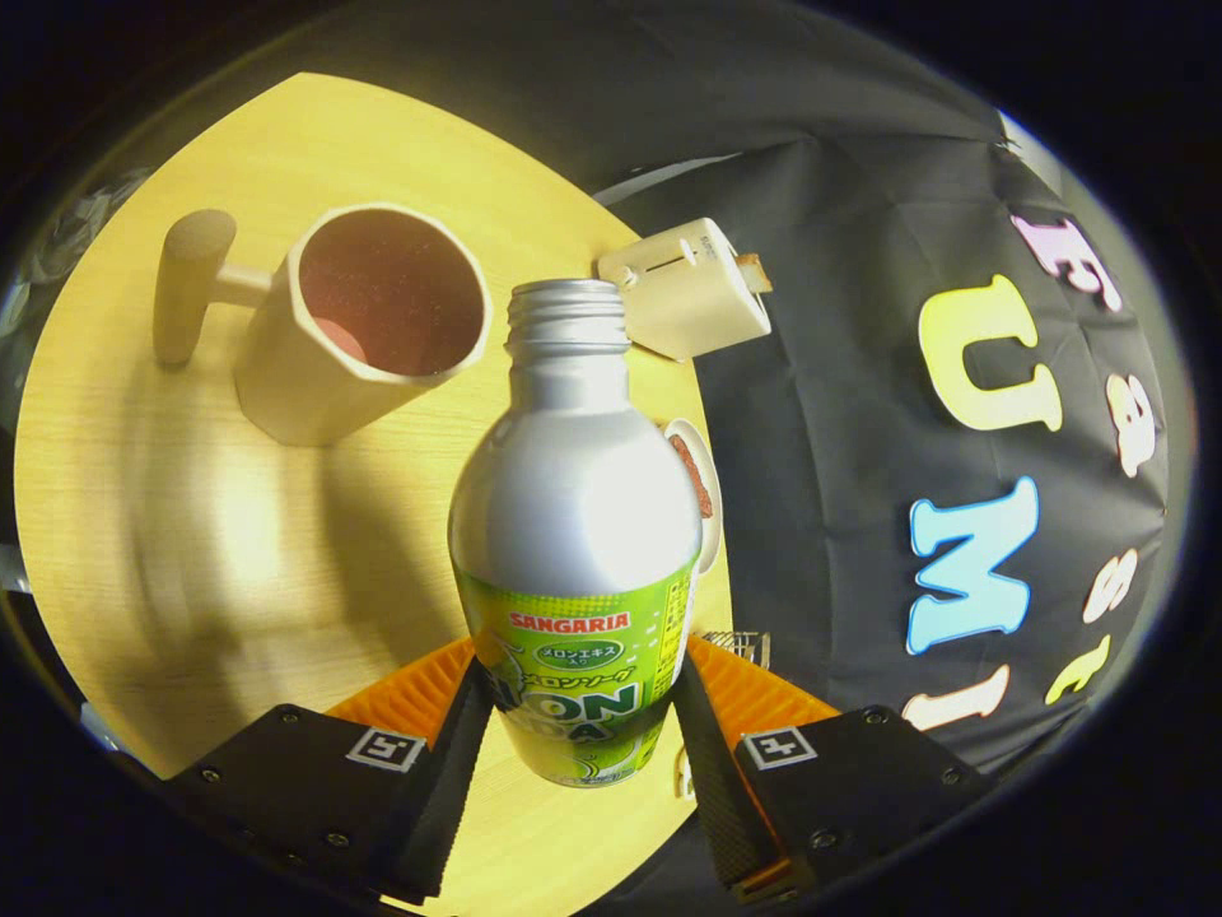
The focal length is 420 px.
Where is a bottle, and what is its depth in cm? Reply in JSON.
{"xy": [575, 520], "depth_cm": 8.0}
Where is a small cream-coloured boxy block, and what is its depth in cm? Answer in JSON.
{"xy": [694, 284], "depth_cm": 42.3}
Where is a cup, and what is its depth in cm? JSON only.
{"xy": [372, 320], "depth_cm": 21.8}
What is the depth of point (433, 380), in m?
0.15
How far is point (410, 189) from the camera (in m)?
0.30
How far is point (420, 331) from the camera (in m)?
0.21
